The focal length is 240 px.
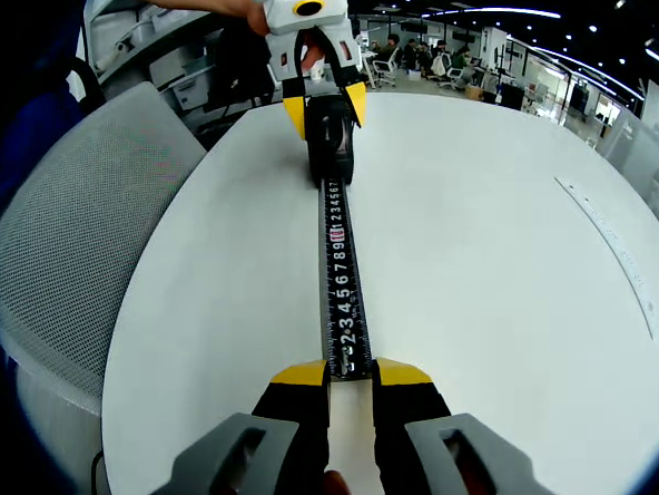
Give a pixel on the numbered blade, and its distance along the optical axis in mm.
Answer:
[343,279], 149 mm

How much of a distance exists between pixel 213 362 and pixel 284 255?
0.326ft

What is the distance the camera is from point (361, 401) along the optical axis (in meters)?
0.110

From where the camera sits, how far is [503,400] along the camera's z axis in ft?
0.301

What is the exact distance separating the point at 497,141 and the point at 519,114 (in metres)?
0.414

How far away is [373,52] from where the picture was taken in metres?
3.196

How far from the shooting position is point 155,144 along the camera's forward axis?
0.899 feet

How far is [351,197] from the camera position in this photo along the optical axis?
0.741ft

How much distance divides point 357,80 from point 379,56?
4.647 meters

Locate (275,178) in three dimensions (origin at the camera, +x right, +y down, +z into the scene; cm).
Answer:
(-6.4, -8.1, 26.7)

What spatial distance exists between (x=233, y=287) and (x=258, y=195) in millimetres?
115

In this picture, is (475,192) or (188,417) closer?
(188,417)

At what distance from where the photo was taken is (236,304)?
0.161m

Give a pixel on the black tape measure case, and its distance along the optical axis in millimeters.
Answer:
(331, 133), 202 millimeters

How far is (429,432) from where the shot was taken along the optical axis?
47mm

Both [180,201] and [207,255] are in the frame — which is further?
[180,201]

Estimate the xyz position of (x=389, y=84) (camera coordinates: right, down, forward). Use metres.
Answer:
(1.148, -3.332, 3.864)

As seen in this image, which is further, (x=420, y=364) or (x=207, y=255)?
(x=207, y=255)

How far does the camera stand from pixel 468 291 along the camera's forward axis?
14.7 centimetres
